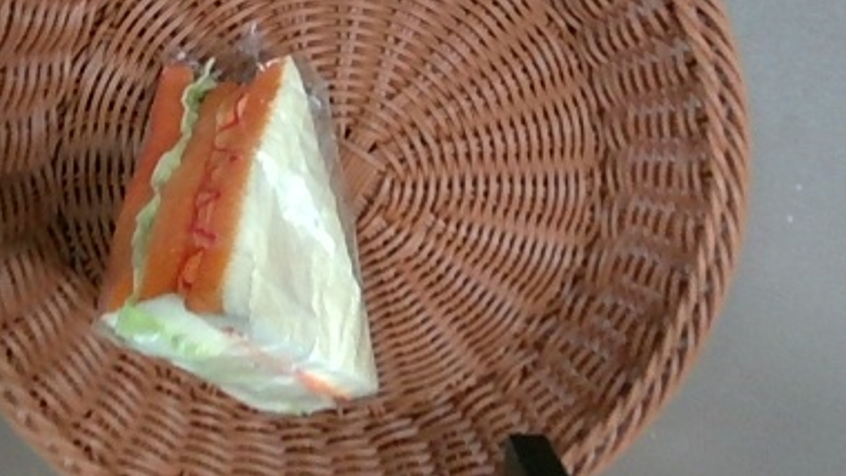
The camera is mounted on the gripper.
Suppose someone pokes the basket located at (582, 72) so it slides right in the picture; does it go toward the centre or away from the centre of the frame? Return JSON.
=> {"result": "away from the centre"}
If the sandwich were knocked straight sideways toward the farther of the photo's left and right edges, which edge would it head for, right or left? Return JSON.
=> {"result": "right"}
